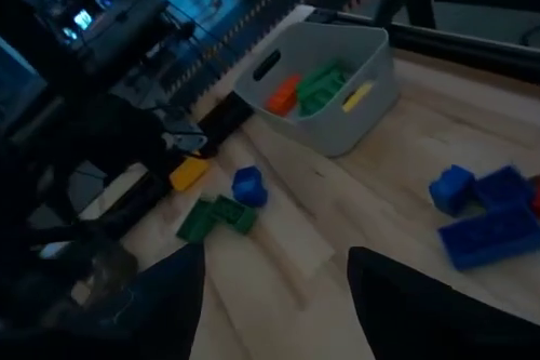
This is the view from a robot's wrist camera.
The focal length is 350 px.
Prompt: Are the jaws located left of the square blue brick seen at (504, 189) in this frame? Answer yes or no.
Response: Yes

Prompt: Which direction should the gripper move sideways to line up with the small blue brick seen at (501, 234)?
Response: right

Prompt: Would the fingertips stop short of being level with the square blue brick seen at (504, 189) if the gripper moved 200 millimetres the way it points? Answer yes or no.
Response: No

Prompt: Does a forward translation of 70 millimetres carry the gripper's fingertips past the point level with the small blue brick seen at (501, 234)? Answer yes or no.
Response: No

